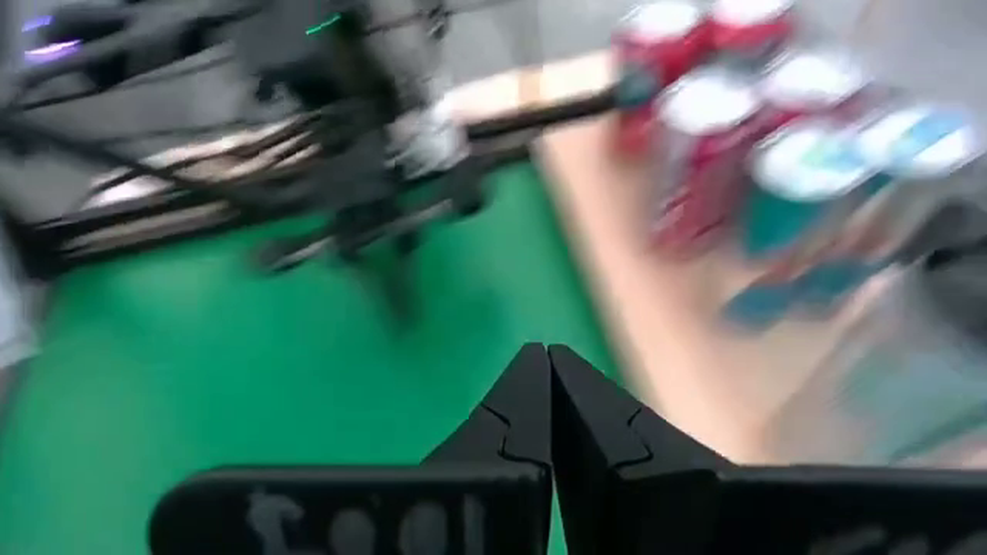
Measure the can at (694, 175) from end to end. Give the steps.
True span ≈ 13.1 cm
Opposite edges: (679, 253), (716, 67)
Apparent span = sqrt((716 - 679)^2 + (253 - 67)^2) = 190 px
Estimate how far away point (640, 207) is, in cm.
42.6
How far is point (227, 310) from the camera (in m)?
0.471
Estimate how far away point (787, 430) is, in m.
0.308
